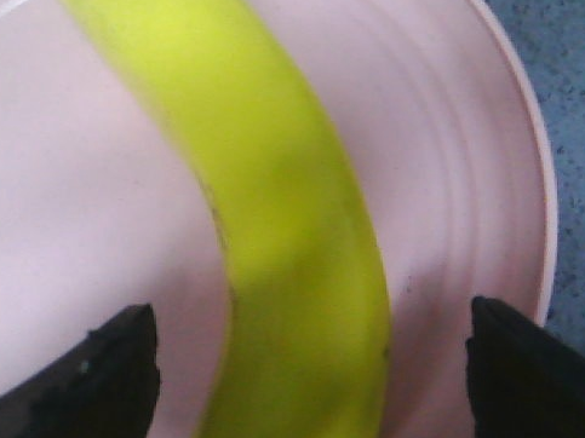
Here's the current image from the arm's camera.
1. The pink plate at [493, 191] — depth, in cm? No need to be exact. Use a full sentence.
In this image, the depth of the pink plate at [493, 191] is roughly 16 cm.
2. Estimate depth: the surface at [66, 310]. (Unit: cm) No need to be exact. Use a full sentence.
In camera coordinates, the surface at [66, 310] has a depth of 16 cm.
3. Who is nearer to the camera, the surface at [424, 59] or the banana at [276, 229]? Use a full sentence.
Of the surface at [424, 59] and the banana at [276, 229], the camera is closer to the banana at [276, 229].
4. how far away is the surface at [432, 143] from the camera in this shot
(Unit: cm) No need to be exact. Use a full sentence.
In this image, the depth of the surface at [432, 143] is roughly 17 cm.
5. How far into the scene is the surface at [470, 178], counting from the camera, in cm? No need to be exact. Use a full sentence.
Looking through the camera, the surface at [470, 178] is about 16 cm away.
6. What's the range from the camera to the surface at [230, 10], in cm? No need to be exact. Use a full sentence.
The range from the camera to the surface at [230, 10] is 16 cm.
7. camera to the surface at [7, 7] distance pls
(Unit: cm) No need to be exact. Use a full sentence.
The depth at the surface at [7, 7] is 18 cm.
